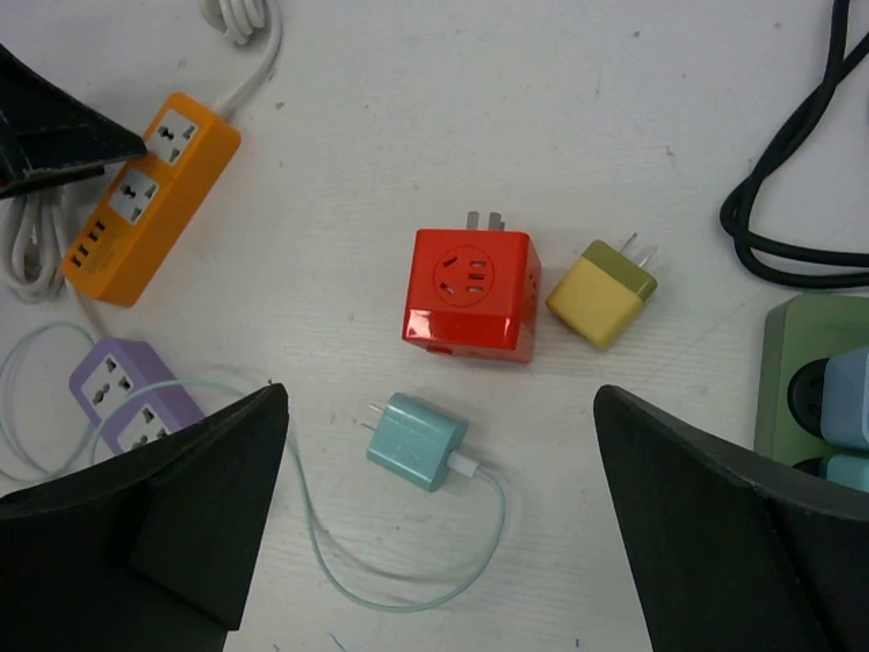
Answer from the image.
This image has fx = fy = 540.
### If the gripper closed right now aiming at the green power strip, on which side of the gripper, from the camera's view, would the green power strip be left behind, right or left?
right

### Which side of the green power strip would you tap to send it away from the middle of the picture, left or right?
left

### After turning the image a quarter turn clockwise, would the purple block at (118,367) sit above or below the yellow plug at (602,295)?
above

### Would a student be correct in claiming the camera is closer to the purple block at (118,367) than to the green power strip?
no

### Is the claim 'the yellow plug at (602,295) is not on the right side of the photo' correct?
no

### If you had to nudge the purple block at (118,367) out of the gripper's reach, which direction, left or right, in the camera frame would you nudge it?
left

